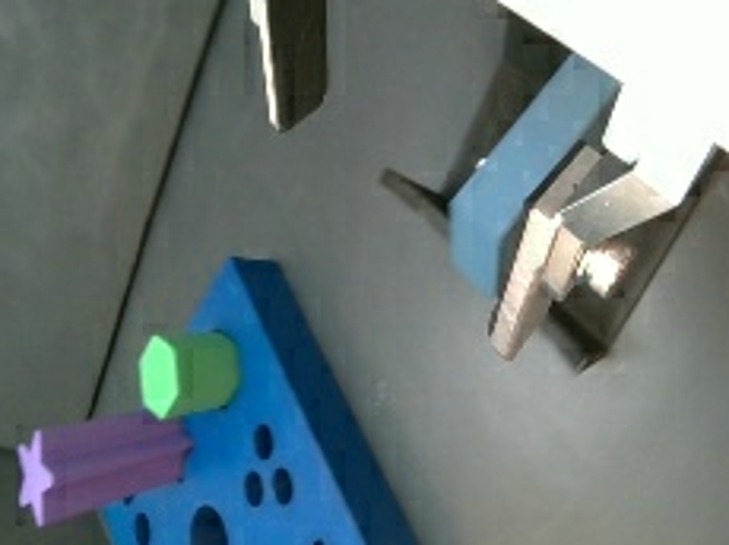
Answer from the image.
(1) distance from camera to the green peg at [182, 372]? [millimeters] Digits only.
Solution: 310
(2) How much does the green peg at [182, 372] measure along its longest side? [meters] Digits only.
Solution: 0.063
